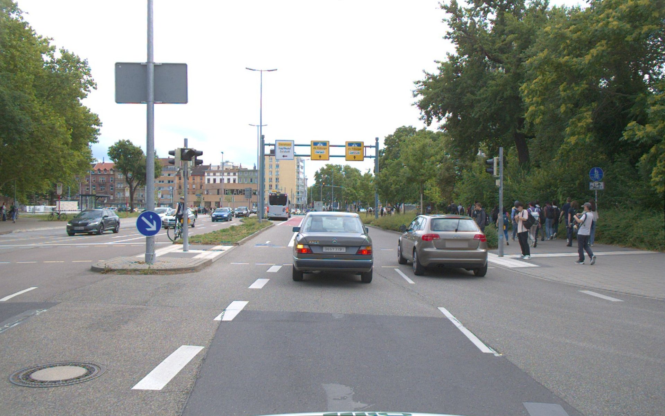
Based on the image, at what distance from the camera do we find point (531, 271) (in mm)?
14352

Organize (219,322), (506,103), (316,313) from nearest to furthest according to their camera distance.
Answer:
(219,322) < (316,313) < (506,103)

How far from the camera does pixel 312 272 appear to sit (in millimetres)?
10737

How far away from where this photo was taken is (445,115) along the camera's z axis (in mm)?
42157

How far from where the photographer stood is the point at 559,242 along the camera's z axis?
23.3 m

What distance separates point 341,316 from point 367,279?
3533 mm

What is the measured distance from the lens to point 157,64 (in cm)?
1379

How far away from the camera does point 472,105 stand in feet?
133

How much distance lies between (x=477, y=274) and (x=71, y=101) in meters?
40.3

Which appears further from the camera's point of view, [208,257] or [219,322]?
[208,257]

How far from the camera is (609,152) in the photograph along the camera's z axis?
2788cm

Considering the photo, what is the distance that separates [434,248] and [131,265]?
22.8 ft

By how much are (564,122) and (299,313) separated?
2290 cm

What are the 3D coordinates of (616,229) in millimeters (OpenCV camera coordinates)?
(10804, 917, 21689)

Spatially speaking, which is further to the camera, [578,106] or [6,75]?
[6,75]

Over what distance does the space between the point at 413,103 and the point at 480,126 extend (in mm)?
7396

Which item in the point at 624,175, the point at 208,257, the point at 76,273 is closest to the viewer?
the point at 76,273

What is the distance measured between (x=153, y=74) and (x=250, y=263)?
515 cm

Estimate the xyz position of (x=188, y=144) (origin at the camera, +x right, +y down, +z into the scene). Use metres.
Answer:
(-4.81, -1.84, 18.01)

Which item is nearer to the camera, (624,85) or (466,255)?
(466,255)

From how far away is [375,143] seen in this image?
173 feet

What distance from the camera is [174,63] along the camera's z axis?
13.8m

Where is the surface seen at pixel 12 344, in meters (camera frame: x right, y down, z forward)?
(-3.37, 1.38, 5.80)
